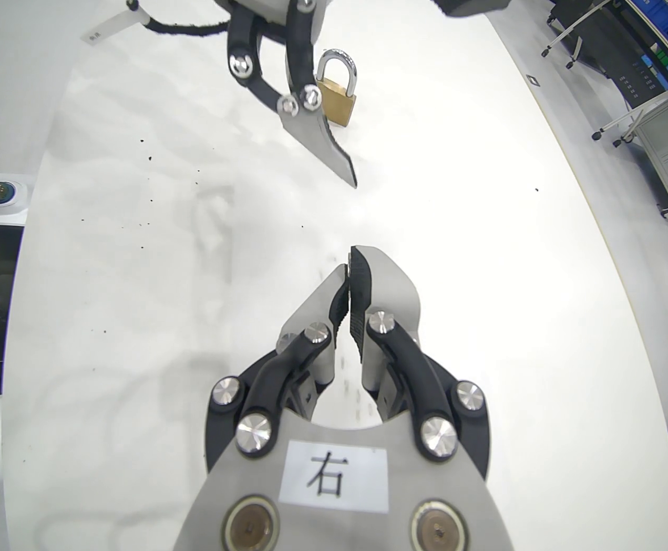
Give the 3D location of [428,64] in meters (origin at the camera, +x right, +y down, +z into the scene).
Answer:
(0.131, -0.288, 0.310)

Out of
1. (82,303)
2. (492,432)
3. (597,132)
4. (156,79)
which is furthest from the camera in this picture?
(597,132)

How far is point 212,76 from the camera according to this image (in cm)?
23.7

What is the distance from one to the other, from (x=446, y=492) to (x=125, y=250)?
0.230m

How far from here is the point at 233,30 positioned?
107mm

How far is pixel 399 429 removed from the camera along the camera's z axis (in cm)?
6.1

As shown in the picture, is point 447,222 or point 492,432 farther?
point 447,222

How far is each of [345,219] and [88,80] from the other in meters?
0.294

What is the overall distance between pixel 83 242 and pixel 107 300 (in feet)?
0.170

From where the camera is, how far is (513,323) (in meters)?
0.229

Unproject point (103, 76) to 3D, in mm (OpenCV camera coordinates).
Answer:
(-231, -198, 216)

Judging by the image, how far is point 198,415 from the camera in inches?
6.35

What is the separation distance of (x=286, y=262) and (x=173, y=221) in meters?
0.095

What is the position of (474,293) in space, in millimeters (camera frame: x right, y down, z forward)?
(133, 16, 228)

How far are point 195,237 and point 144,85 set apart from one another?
0.178 metres

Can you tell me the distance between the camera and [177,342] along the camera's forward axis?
170mm

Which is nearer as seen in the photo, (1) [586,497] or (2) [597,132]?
(1) [586,497]

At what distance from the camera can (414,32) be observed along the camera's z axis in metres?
0.327

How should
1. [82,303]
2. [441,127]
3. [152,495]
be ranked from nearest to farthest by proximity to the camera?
[152,495] → [82,303] → [441,127]

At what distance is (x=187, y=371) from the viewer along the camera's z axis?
6.57 inches

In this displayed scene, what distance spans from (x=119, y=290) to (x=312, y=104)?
0.593 ft

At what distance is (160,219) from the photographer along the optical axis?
19.1cm

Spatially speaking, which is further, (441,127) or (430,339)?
(441,127)
